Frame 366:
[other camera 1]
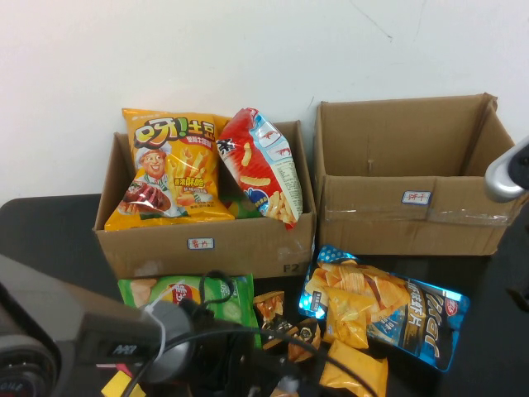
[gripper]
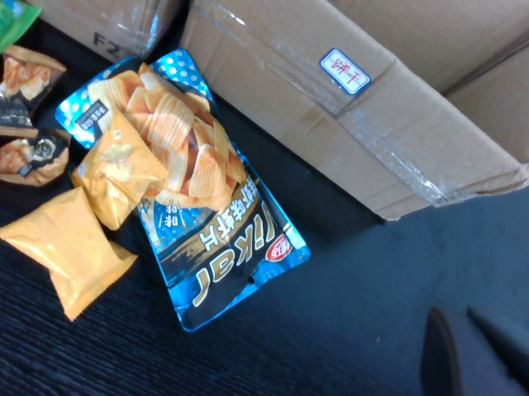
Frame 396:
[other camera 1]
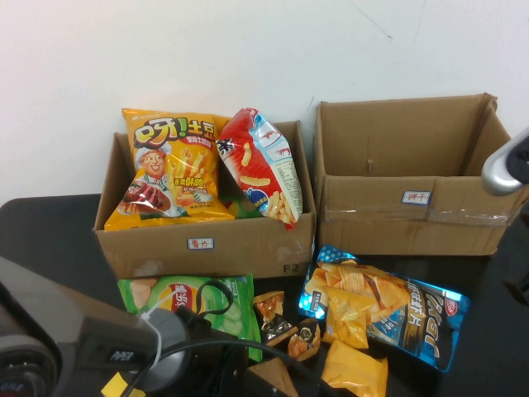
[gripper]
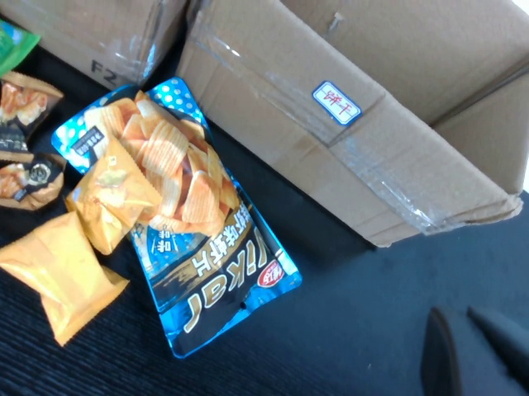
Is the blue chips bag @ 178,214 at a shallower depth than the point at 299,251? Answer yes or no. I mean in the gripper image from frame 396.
Yes
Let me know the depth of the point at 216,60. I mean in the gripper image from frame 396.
~43.3 centimeters
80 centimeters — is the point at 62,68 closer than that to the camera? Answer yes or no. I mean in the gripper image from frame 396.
Yes
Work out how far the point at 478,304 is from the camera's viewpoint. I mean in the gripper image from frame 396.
~59.0 centimeters
